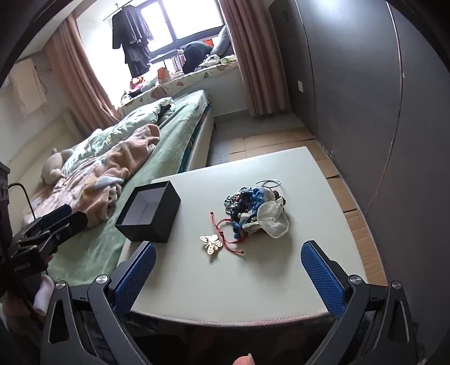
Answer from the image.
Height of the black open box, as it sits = 0.060 m
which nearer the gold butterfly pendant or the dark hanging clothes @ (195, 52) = the gold butterfly pendant
